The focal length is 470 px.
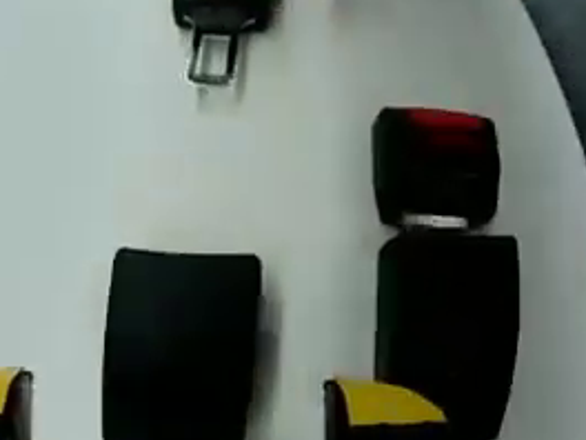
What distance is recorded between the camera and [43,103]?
0.682ft

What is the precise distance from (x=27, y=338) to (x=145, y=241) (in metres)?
0.066

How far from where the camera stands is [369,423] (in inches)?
3.63

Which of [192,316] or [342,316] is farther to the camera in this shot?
[342,316]

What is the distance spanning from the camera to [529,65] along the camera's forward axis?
0.240 meters

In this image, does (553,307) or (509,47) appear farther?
(509,47)

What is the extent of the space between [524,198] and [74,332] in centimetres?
21.0

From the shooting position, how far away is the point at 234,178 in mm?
203

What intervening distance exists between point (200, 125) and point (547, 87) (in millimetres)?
194

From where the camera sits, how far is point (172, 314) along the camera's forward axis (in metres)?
0.151

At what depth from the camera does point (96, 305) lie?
0.179 metres

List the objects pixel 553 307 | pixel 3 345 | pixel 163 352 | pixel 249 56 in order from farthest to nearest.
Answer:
pixel 249 56, pixel 553 307, pixel 3 345, pixel 163 352

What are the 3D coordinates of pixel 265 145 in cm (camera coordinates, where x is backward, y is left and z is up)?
(-20.9, 1.2, 3.3)

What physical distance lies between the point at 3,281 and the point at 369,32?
0.719ft

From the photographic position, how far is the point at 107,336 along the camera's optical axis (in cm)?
14.7

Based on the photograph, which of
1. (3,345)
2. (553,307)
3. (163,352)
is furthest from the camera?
(553,307)

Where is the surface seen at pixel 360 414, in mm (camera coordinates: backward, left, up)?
(-96, -16, -42)

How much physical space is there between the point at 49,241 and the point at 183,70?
105 mm

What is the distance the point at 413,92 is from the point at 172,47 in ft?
0.413

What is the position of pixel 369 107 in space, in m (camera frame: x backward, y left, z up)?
(-0.221, -0.038, 0.052)

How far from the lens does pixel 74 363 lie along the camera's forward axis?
0.557ft

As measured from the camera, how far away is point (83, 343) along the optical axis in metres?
0.173

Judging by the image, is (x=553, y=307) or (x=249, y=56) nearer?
(x=553, y=307)
